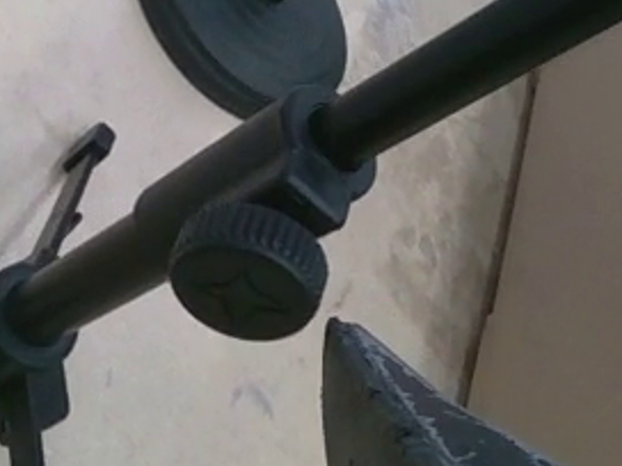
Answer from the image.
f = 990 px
What's the depth to pixel (467, 167)?
Answer: 50.7 cm
Report the point-to-point distance between pixel (26, 458) and pixel (76, 462).
Answer: 7.0 cm
Check which of pixel (26, 458) and pixel (289, 126) is farther from the camera.
Answer: pixel (26, 458)
Find the distance between pixel (72, 206) and pixel (289, 126).
Answer: 17.6 cm
